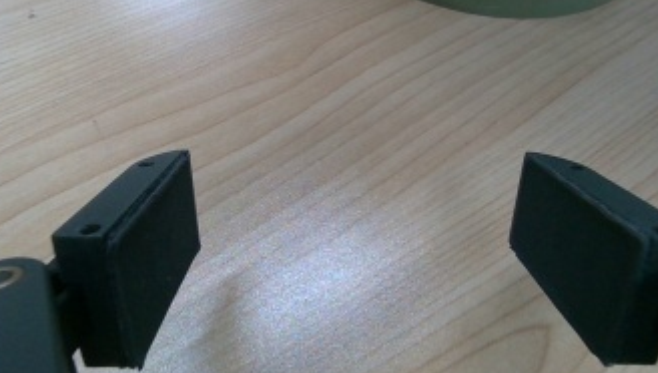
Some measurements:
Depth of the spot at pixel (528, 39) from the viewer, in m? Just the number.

0.182

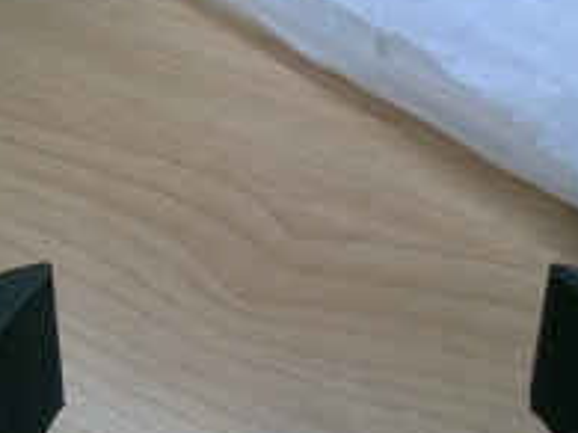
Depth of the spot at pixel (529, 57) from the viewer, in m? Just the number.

0.229

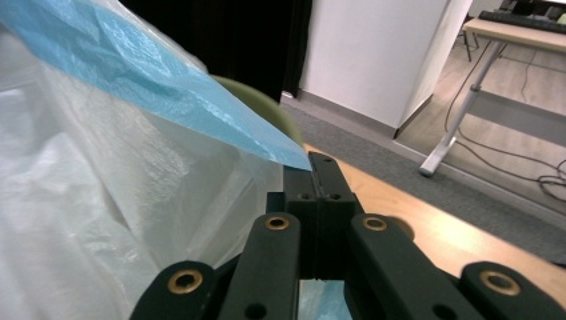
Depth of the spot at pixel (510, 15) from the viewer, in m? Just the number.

1.226

